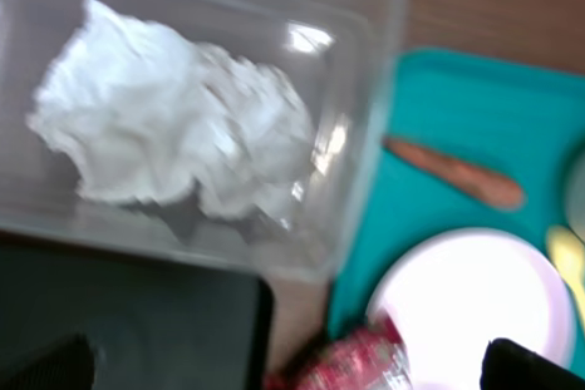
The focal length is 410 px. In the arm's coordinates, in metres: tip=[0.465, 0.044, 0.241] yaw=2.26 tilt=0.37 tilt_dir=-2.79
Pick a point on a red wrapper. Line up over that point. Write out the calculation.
Red wrapper: at (358, 369)
Going straight down, the gripper lands at: (249, 222)
Offset right in the image ~ 0.083 m
Offset up in the image ~ -0.111 m
Image right, in the arm's axes = (cos(yaw), sin(yaw)) = (cos(2.26), sin(2.26)) = (-0.636, 0.772)
Image up, in the arm's axes = (-sin(yaw), cos(yaw)) = (-0.772, -0.636)
Move = offset right * image right + offset up * image up = 0.083 * (-0.636, 0.772) + (-0.111) * (-0.772, -0.636) = (0.033, 0.135) m
New position = tip + move = (0.465, 0.044) + (0.033, 0.135) = (0.498, 0.179) m
Length of the move = sqrt(0.033**2 + 0.135**2) = 0.139 m
Lined up before the move (within 0.02 m)? 0.139 >= 0.02, so no
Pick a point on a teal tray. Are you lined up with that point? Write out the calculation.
Teal tray: at (509, 114)
Going straight down, the gripper lands at: (249, 222)
Offset right in the image ~ 0.221 m
Offset up in the image ~ 0.092 m
Image right, in the arm's axes = (cos(yaw), sin(yaw)) = (cos(2.26), sin(2.26)) = (-0.636, 0.772)
Image up, in the arm's axes = (-sin(yaw), cos(yaw)) = (-0.772, -0.636)
Move = offset right * image right + offset up * image up = 0.221 * (-0.636, 0.772) + 0.092 * (-0.772, -0.636) = (-0.212, 0.112) m
New position = tip + move = (0.465, 0.044) + (-0.212, 0.112) = (0.253, 0.156) m
Length of the move = sqrt((-0.212)**2 + 0.112**2) = 0.240 m
Lined up (within 0.02 m)? 0.240 >= 0.02, so no
